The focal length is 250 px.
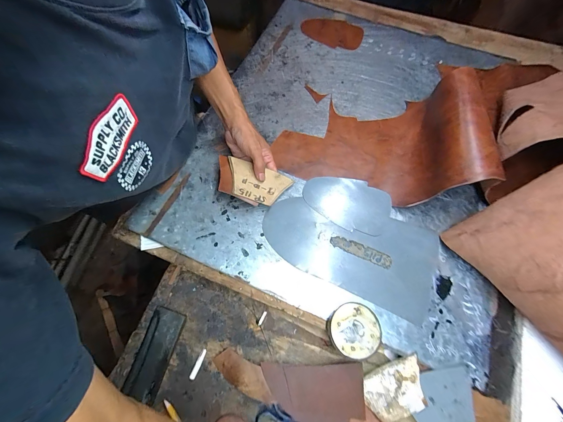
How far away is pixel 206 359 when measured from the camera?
405 millimetres

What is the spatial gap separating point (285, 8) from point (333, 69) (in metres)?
0.252

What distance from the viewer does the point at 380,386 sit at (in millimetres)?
382

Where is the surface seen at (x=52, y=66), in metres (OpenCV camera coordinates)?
(-0.152, -0.096, 0.166)

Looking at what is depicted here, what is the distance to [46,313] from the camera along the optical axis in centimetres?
17.7

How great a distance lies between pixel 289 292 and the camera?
0.423 m

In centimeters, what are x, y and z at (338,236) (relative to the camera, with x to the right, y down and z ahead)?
(10.3, 4.6, 45.9)

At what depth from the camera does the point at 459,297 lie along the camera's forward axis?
0.426 meters

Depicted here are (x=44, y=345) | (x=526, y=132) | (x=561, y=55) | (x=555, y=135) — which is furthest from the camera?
(x=561, y=55)

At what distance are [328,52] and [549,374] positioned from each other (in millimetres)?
751

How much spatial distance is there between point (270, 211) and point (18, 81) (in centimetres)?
36.4

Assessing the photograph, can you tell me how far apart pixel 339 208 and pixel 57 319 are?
1.352 feet

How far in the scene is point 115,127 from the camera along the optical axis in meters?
0.233

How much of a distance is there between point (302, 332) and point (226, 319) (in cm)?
12.9

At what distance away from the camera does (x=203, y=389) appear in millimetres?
391

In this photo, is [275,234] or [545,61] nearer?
[275,234]

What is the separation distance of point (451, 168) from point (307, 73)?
15.61 inches

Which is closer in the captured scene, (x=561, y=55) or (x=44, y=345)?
(x=44, y=345)

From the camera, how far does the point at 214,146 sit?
0.527 meters

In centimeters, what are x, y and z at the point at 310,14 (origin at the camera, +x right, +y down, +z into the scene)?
(8.1, -55.3, 70.3)

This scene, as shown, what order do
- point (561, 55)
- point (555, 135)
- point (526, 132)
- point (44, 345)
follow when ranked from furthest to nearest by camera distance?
point (561, 55)
point (526, 132)
point (555, 135)
point (44, 345)

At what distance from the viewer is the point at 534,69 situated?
604 millimetres
